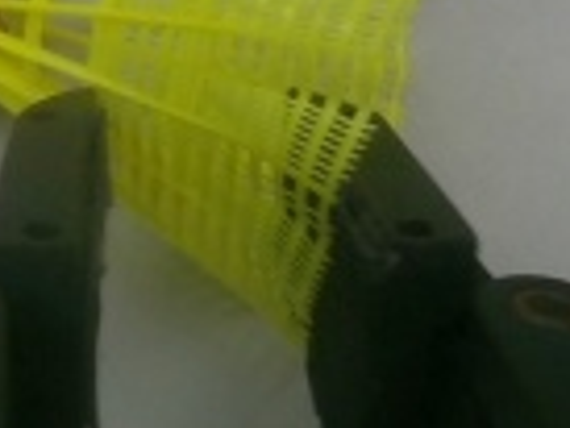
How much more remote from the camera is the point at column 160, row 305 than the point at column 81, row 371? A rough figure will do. Approx. 54 mm.
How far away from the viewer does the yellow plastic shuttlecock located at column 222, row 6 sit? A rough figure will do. Approx. 93 mm.
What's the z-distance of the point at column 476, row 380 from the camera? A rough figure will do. Approx. 76 mm.
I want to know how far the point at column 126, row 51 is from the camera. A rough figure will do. Approx. 94 mm.
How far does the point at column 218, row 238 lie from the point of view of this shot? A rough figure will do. Approx. 96 mm.
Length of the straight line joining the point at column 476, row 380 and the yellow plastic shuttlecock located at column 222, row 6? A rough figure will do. Approx. 44 mm.
